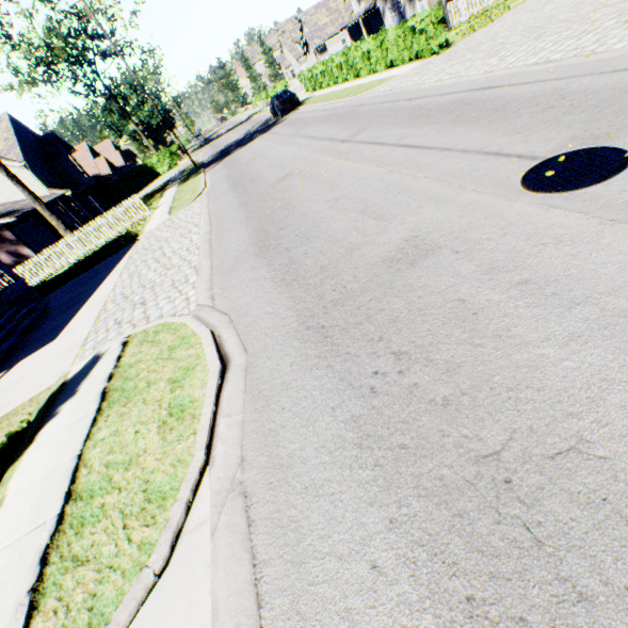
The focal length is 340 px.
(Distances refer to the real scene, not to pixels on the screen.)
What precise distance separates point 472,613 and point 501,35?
16966mm

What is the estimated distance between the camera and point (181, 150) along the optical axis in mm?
58749

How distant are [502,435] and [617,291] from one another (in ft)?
5.24

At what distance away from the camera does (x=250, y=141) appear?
25660mm

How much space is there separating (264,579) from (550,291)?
3.26 m

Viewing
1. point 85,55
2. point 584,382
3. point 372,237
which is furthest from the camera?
point 85,55

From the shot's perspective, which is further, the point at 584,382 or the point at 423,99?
the point at 423,99

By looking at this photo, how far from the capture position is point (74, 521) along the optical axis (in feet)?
12.1

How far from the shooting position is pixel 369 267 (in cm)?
478

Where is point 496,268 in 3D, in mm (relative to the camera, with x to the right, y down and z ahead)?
(1949, -493, 3560)

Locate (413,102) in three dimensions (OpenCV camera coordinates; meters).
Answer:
(3.21, -6.82, 10.69)

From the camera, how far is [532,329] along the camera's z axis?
9.25 feet

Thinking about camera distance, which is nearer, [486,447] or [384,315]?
[486,447]

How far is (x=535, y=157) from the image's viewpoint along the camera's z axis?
4.82 meters

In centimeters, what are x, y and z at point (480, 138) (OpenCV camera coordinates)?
(313, -331, 621)

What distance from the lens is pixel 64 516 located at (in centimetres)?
382

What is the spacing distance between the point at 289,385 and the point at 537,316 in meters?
2.49

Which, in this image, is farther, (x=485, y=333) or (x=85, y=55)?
(x=85, y=55)

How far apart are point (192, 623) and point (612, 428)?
3.07 meters

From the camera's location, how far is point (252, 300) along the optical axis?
225 inches

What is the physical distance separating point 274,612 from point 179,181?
94.0ft

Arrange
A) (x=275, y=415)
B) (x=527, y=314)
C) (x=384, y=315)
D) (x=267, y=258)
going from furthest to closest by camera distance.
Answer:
(x=267, y=258), (x=384, y=315), (x=275, y=415), (x=527, y=314)

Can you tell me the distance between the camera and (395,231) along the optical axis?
203 inches
